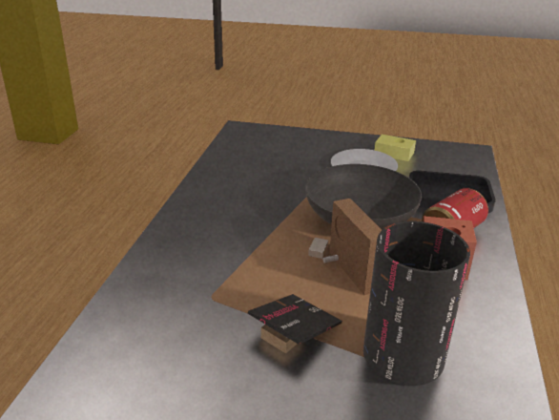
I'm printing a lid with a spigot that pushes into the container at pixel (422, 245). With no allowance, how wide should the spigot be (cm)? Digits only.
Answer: 11
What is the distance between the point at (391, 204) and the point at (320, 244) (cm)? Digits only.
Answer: 20
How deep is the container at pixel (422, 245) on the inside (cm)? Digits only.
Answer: 18
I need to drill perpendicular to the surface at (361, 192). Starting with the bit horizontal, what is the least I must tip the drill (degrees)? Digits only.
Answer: 54
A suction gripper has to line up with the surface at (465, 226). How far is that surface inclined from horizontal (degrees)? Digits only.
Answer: 1
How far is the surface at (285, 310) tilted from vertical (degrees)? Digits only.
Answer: 72
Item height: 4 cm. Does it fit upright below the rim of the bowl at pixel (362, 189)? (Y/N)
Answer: Y.
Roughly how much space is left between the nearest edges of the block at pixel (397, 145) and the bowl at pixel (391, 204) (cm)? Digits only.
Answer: 19
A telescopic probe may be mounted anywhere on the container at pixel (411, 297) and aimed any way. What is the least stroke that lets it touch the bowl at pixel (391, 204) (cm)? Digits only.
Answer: 20
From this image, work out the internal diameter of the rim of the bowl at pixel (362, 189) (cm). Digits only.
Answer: 21
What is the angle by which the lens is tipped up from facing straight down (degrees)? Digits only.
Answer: 59
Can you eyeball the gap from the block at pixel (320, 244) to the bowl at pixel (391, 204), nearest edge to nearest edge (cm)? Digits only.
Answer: 3
